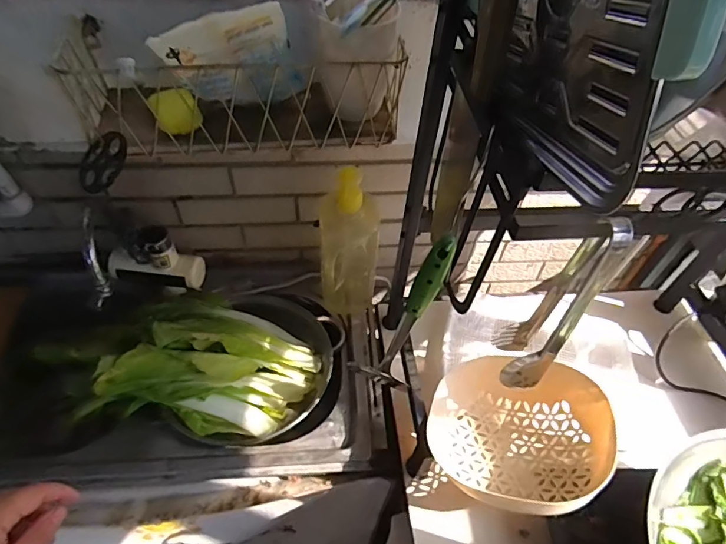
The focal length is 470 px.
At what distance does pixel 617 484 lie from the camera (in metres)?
0.568

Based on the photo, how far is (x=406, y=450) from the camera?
0.682 meters

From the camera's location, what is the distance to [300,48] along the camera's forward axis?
51.6cm

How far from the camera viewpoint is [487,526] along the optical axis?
0.627 m

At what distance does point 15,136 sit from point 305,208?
16.16 inches

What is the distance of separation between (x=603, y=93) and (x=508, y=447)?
20.84 inches

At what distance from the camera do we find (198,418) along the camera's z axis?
0.724m

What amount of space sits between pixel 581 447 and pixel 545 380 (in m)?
0.103

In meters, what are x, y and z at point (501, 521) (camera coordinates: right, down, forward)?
(0.186, 0.335, 0.630)

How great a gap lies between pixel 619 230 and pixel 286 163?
525 mm

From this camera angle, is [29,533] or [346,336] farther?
[346,336]

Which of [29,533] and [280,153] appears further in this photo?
[280,153]

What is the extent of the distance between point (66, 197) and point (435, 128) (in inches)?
23.85

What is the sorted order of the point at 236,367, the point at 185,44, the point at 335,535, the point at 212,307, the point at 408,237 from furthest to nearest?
the point at 335,535
the point at 212,307
the point at 236,367
the point at 408,237
the point at 185,44

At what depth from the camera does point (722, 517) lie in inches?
21.80

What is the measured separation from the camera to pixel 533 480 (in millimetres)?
606

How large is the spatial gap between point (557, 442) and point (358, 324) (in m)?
0.352

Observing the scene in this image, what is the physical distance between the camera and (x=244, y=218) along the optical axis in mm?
823

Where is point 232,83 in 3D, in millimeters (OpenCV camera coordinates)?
(-131, -190, 472)

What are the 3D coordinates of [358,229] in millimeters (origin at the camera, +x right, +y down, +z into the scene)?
(-7, -63, 699)

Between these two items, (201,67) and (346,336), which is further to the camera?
(346,336)

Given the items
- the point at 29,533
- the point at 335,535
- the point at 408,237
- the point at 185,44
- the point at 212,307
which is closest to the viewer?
the point at 29,533

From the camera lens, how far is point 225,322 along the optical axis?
791mm
